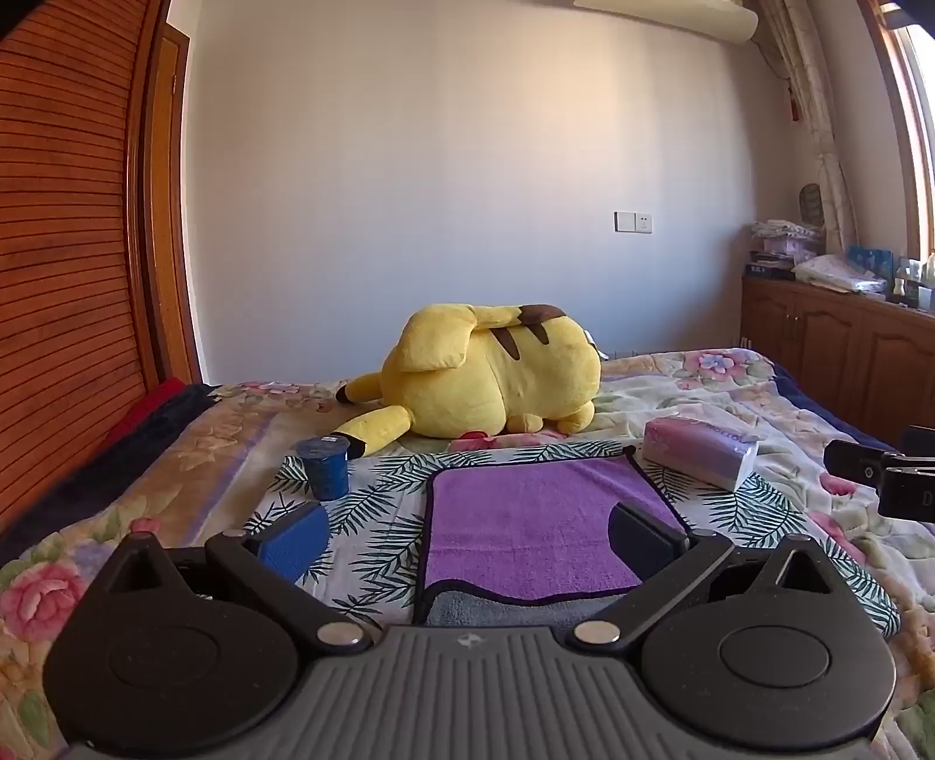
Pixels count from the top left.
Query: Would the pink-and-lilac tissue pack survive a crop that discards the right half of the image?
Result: no
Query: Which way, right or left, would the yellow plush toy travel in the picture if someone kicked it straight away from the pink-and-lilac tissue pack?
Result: left
